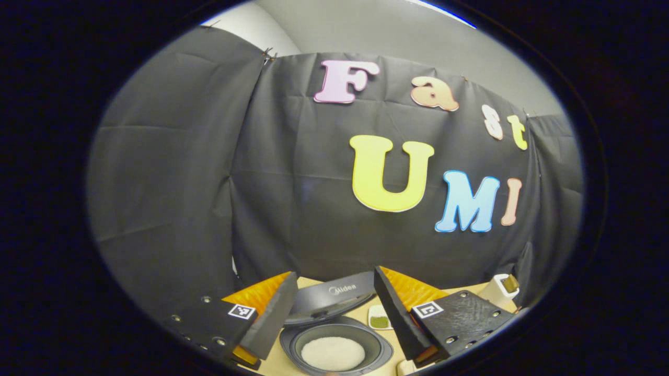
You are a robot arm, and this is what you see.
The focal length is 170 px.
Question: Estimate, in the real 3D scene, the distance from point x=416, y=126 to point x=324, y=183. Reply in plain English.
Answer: Going straight from point x=416, y=126 to point x=324, y=183 covers 47.6 cm.

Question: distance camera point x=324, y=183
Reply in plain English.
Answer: Point x=324, y=183 appears at a camera distance of 66.8 cm.

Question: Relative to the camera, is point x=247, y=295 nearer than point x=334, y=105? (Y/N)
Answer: Y

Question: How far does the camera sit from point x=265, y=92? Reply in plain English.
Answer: Point x=265, y=92 lies at roughly 66.1 cm from the camera.

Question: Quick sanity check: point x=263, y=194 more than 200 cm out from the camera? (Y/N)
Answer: N

